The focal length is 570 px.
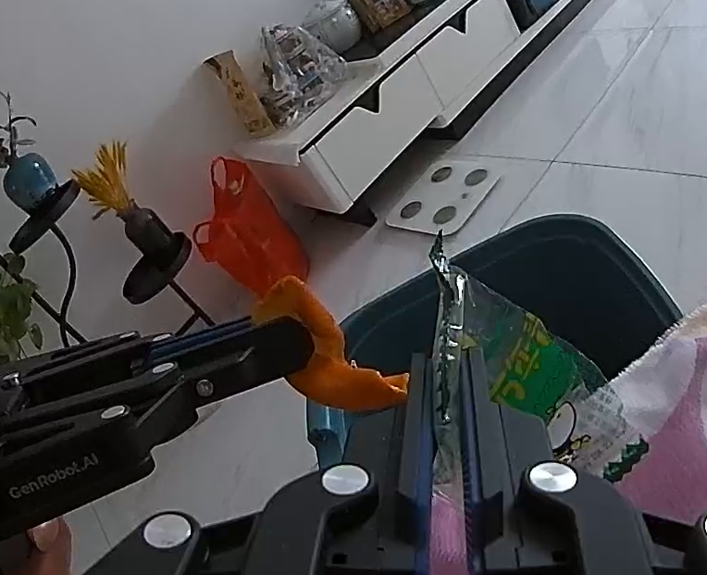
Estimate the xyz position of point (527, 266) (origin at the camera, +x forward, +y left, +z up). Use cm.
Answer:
(33.2, -10.5, 1.2)

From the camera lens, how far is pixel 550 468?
0.258 ft

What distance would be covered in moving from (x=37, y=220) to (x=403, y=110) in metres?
1.107

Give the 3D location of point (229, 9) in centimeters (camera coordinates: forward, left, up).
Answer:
(161.8, 42.1, 86.0)

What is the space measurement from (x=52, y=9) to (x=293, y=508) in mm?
1728

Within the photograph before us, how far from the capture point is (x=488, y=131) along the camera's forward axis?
1778 millimetres

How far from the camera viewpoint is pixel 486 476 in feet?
0.265

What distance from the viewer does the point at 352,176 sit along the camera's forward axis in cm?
165.5

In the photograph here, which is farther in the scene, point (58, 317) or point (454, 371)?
point (58, 317)

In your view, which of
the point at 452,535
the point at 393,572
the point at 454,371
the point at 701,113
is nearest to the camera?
the point at 393,572

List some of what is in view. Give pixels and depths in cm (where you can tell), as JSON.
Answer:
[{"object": "bin", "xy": [556, 265], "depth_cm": 32.4}, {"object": "white TV cabinet", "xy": [437, 81], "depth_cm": 171.9}, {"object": "orange bag", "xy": [241, 238], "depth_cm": 159.2}, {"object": "green-and-clear snack wrapper", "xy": [510, 369]}]

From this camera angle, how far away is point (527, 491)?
7.5 centimetres

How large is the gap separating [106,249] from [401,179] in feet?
3.152

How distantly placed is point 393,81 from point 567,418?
5.389 ft

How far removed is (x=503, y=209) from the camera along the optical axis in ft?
4.753

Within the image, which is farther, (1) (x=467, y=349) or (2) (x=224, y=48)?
(2) (x=224, y=48)

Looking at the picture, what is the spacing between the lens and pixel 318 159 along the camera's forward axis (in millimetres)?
1575

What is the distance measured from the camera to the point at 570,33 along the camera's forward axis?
196.5 centimetres
